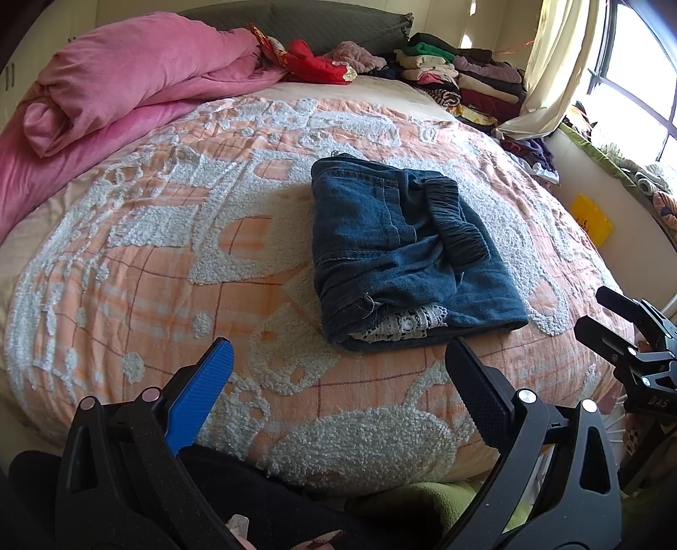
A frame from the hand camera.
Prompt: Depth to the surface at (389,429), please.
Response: Estimated at 15.8 centimetres.

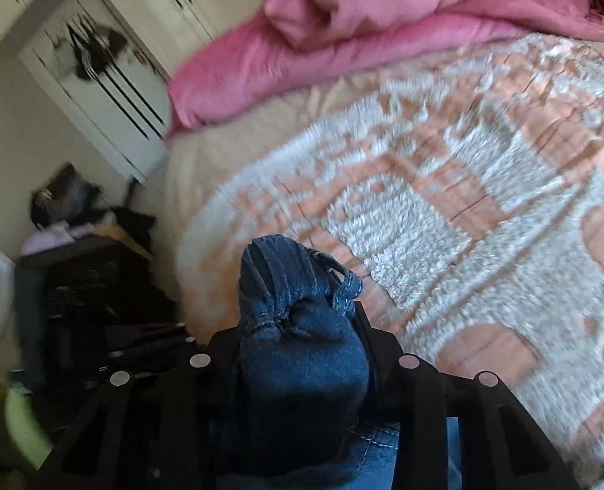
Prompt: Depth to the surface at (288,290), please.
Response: Estimated at 11.8 centimetres.

